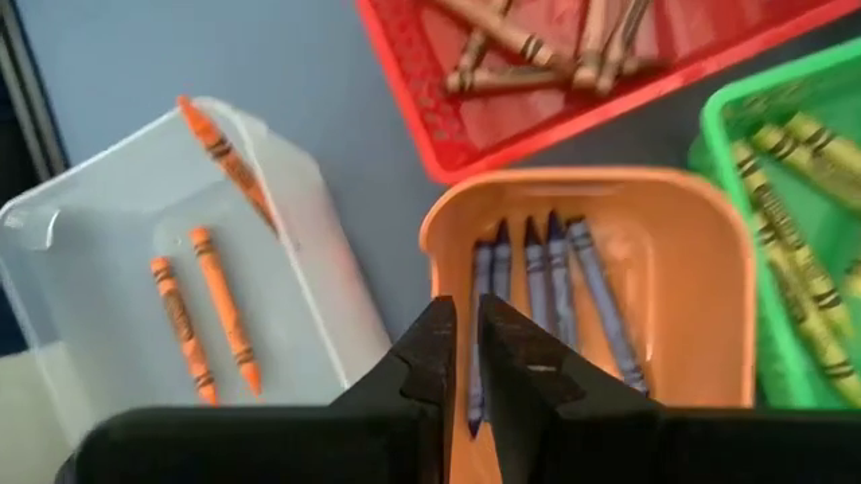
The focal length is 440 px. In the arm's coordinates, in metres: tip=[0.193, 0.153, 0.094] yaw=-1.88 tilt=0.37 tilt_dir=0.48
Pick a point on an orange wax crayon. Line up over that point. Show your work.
Orange wax crayon: at (202, 239)
Going straight down, the gripper lands at: (505, 263)
Offset right in the image ~ -0.155 m
Offset up in the image ~ 0.007 m
Image right, in the arm's axes = (cos(yaw), sin(yaw)) = (cos(-1.88), sin(-1.88)) = (-0.304, -0.953)
Image up, in the arm's axes = (-sin(yaw), cos(yaw)) = (0.953, -0.304)
Move = offset right * image right + offset up * image up = -0.155 * (-0.304, -0.953) + 0.007 * (0.953, -0.304) = (0.054, 0.146) m
Goal = tip + move = (0.193, 0.153) + (0.054, 0.146) = (0.247, 0.299) m
Distance to move = sqrt(0.054**2 + 0.146**2) = 0.156 m
Lined up already (within 0.02 m)? 0.156 >= 0.02, so no
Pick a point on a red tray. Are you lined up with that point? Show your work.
Red tray: at (476, 133)
Going straight down, the gripper lands at: (505, 263)
Offset right in the image ~ -0.014 m
Offset up in the image ~ 0.057 m
Image right, in the arm's axes = (cos(yaw), sin(yaw)) = (cos(-1.88), sin(-1.88)) = (-0.304, -0.953)
Image up, in the arm's axes = (-sin(yaw), cos(yaw)) = (0.953, -0.304)
Move = offset right * image right + offset up * image up = -0.014 * (-0.304, -0.953) + 0.057 * (0.953, -0.304) = (0.059, -0.004) m
Goal = tip + move = (0.193, 0.153) + (0.059, -0.004) = (0.252, 0.149) m
Distance to move = sqrt(0.059**2 + (-0.004)**2) = 0.059 m
Lined up (within 0.02 m)? 0.059 >= 0.02, so no
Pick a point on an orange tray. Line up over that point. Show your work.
Orange tray: at (665, 222)
Going straight down, the gripper lands at: (505, 263)
Offset right in the image ~ 0.061 m
Offset up in the image ~ 0.020 m
Image right, in the arm's axes = (cos(yaw), sin(yaw)) = (cos(-1.88), sin(-1.88)) = (-0.304, -0.953)
Image up, in the arm's axes = (-sin(yaw), cos(yaw)) = (0.953, -0.304)
Move = offset right * image right + offset up * image up = 0.061 * (-0.304, -0.953) + 0.020 * (0.953, -0.304) = (0.001, -0.064) m
Goal = tip + move = (0.193, 0.153) + (0.001, -0.064) = (0.194, 0.089) m
Distance to move = sqrt(0.001**2 + (-0.064)**2) = 0.064 m
Lined up already (within 0.02 m)? 0.064 >= 0.02, so no
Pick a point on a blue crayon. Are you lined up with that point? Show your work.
Blue crayon: at (581, 242)
Going straight down, the gripper lands at: (505, 263)
Offset right in the image ~ 0.031 m
Offset up in the image ~ 0.010 m
Image right, in the arm's axes = (cos(yaw), sin(yaw)) = (cos(-1.88), sin(-1.88)) = (-0.304, -0.953)
Image up, in the arm's axes = (-sin(yaw), cos(yaw)) = (0.953, -0.304)
Move = offset right * image right + offset up * image up = 0.031 * (-0.304, -0.953) + 0.010 * (0.953, -0.304) = (0.000, -0.033) m
Goal = tip + move = (0.193, 0.153) + (0.000, -0.033) = (0.193, 0.120) m
Distance to move = sqrt(0.000**2 + (-0.033)**2) = 0.033 m
Lined up (within 0.02 m)? 0.033 >= 0.02, so no
